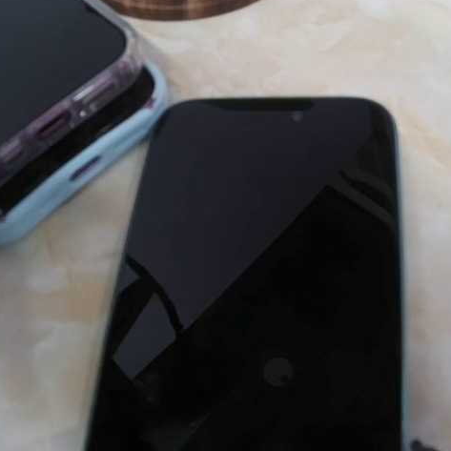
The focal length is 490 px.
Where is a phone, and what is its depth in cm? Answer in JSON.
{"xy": [256, 336], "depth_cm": 11.2}
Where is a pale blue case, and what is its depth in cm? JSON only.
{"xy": [1, 232], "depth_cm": 12.1}
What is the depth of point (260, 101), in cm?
14.4
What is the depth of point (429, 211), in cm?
13.7
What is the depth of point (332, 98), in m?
0.144
